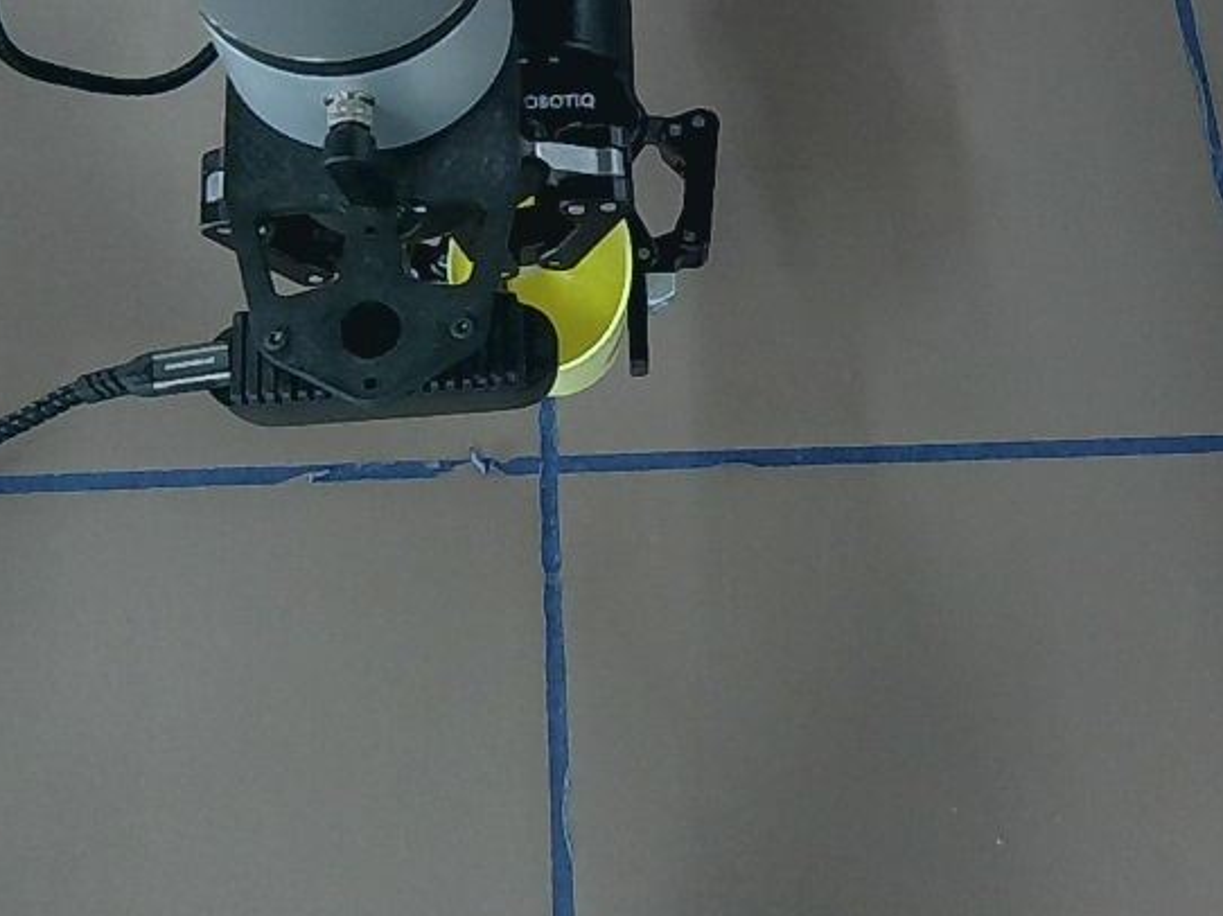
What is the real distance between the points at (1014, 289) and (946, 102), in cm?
12.7
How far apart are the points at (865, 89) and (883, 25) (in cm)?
5.0
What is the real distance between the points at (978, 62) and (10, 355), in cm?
58.6
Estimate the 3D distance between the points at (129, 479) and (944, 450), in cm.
43.5
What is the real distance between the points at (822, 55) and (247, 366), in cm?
62.4
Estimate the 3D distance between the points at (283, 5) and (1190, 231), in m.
0.701
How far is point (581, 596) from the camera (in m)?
0.808
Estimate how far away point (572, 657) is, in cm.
79.2
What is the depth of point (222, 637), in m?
0.789
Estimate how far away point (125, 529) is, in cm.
81.1
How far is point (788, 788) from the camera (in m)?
0.775
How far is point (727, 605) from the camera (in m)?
0.809
